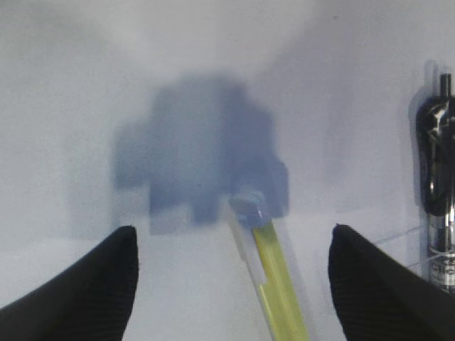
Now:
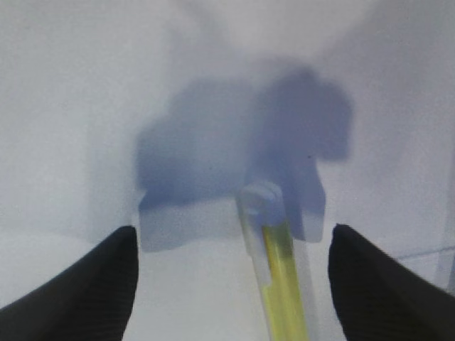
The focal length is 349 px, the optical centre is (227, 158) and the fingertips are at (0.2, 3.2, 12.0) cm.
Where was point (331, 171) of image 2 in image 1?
[302, 173]
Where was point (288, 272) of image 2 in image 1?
[280, 268]
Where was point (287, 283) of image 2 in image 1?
[281, 279]
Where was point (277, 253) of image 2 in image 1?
[268, 252]
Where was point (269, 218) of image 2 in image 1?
[257, 220]
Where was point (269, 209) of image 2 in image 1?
[255, 213]
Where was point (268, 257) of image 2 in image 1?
[260, 256]
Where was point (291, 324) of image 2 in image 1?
[289, 319]
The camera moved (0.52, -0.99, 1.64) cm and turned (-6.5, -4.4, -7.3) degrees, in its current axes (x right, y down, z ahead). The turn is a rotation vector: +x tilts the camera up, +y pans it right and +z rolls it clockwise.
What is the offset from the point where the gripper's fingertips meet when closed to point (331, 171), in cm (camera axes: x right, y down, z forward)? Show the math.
Match in image 1: (302, 173)
Lens distortion: small
Corrected for the turn = (302, 173) rotated by (6.5, 4.4, 7.3) degrees = (330, 145)
Shift in y = 145 - 171 = -26 px
Pixels from centre = 145 - 158 = -13 px
Depth = (focal length * move down - pixels from centre * move ahead) / shift = (349 * (-0.99) - (-13) * 1.64) / (-26) = (-345.51 - (-21.32)) / (-26) = -324.19 / (-26) = 12.5 cm
Right of the camera = (x - centre x) * depth / focal length = (331 - 227) * 12.5 / 349 = 3.7 cm
Down from the camera = (y - centre y) * depth / focal length = (171 - 158) * 12.5 / 349 = 0.5 cm
From the fingertips = (right, down, depth) - fingertips = (3.7, 0.5, 12.5) - (0.2, 3.2, 12.0) = (3.5, -2.7, 0.5) cm
Between the fingers? no
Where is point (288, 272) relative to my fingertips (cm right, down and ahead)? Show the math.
Match in image 1: (280, 268)
Lens distortion: small
Corrected for the turn = (280, 268) rotated by (6.5, 4.4, 7.3) degrees = (294, 234)
Shift in y = 234 - 272 = -38 px
Pixels from centre = 234 - 158 = 76 px
Depth = (focal length * move down - pixels from centre * move ahead) / shift = (349 * (-0.99) - 76 * 1.64) / (-38) = (-345.51 - 124.64) / (-38) = -470.15 / (-38) = 12.4 cm
Right of the camera = (x - centre x) * depth / focal length = (288 - 227) * 12.4 / 349 = 2.2 cm
Down from the camera = (y - centre y) * depth / focal length = (272 - 158) * 12.4 / 349 = 4.1 cm
From the fingertips = (right, down, depth) - fingertips = (2.2, 4.1, 12.4) - (0.2, 3.2, 12.0) = (2.0, 0.9, 0.4) cm
Between the fingers? yes
